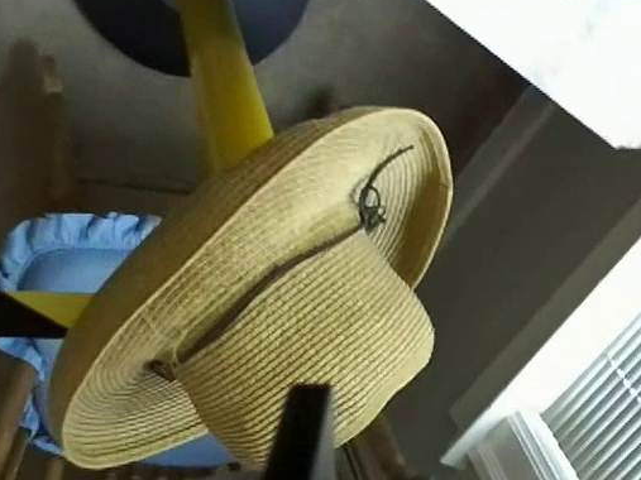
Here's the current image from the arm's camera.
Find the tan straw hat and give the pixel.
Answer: x=310, y=332
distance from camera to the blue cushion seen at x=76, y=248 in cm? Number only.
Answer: 108.1
